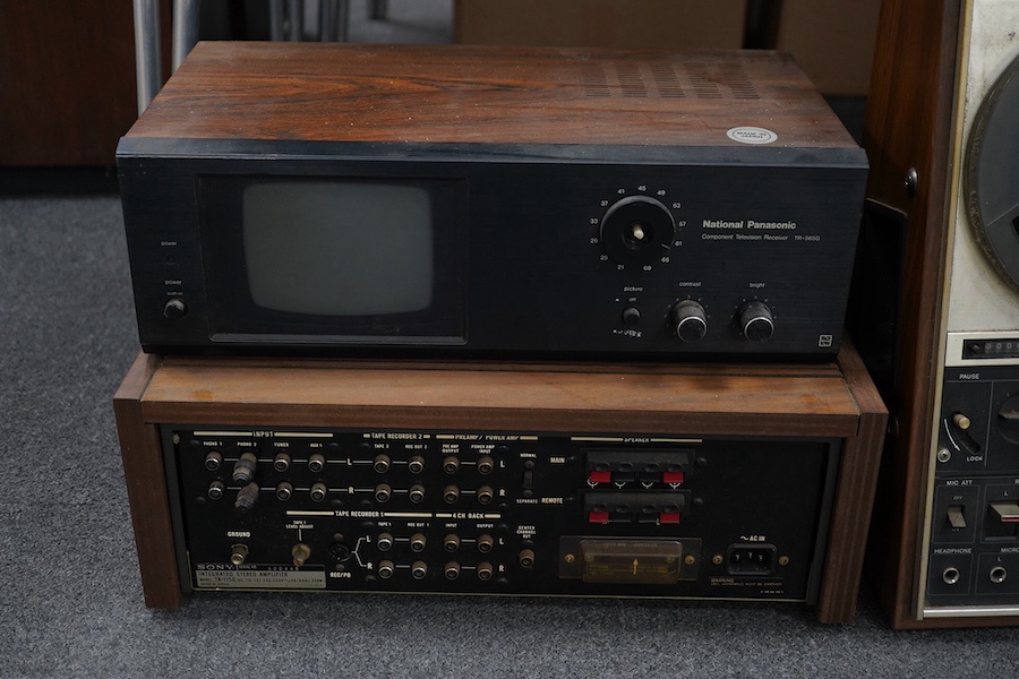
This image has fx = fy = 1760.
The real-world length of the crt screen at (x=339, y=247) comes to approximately 11.2cm.
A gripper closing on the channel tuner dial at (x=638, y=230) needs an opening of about 4.4cm.
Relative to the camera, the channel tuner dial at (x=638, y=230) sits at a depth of 102.5cm.
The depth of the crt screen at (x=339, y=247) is 104.3cm.
